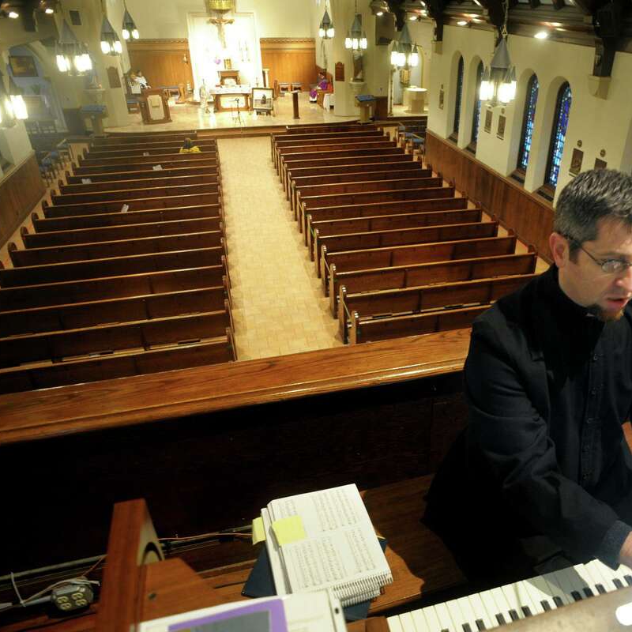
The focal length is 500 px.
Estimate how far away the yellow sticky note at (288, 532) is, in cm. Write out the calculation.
Edge pixels: (273, 535), (303, 525)
Real size ≈ 9.6 cm
Size in pixels = √((303 − 273)² + (535 − 525)²) = 32 px
Distance = focal length × real size ÷ size in pixels = 500 × 9.6 ÷ 32 = 150.0 cm
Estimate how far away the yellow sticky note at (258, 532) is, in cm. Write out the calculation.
Edge pixels: (255, 518), (259, 543)
Real size ≈ 8.1 cm
Size in pixels = √((259 − 255)² + (543 − 518)²) = 25 px
Distance = focal length × real size ÷ size in pixels = 500 × 8.1 ÷ 25 = 162.0 cm
